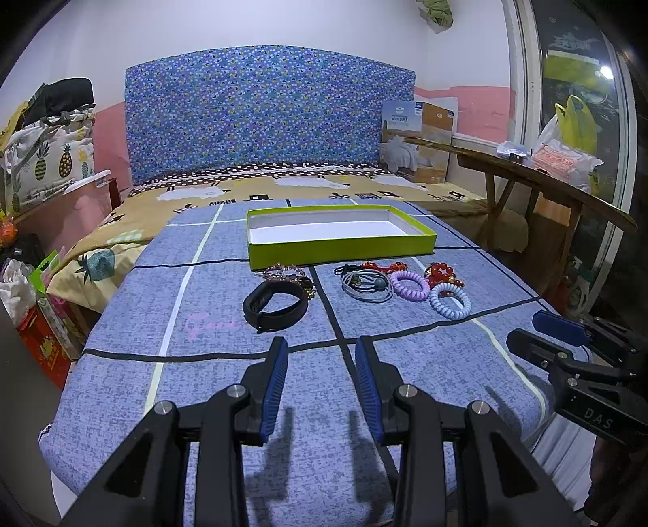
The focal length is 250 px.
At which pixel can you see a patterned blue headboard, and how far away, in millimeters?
(267,114), 1239 millimeters

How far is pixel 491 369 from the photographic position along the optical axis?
6.86 inches

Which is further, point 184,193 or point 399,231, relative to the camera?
point 184,193

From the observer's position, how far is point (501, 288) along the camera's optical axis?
0.291 meters

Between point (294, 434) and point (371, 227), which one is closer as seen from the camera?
point (294, 434)

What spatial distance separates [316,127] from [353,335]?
153.9 cm

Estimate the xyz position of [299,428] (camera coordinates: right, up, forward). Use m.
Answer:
(-0.013, -0.095, 0.138)

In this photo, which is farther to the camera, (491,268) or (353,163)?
(353,163)

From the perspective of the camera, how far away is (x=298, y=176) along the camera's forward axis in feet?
4.054

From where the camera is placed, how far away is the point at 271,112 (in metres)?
1.239

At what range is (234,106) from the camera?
1149 millimetres

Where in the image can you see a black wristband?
(276, 305)

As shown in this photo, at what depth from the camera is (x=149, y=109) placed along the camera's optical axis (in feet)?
3.126

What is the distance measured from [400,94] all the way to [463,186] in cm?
81.5

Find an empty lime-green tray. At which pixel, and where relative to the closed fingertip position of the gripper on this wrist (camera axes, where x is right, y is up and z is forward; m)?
[342, 246], offset (0.029, 0.075, 0.184)

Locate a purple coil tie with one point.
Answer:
(410, 285)

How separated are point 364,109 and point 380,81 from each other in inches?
10.49

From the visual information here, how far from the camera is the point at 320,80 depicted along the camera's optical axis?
1199 mm

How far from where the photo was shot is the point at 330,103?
1.305m

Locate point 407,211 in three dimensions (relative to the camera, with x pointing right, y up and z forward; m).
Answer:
(0.204, 0.157, 0.547)

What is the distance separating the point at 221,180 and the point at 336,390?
1.229 m

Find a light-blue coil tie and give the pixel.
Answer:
(450, 301)

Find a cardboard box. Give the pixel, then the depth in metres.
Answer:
(433,120), 1.135 metres
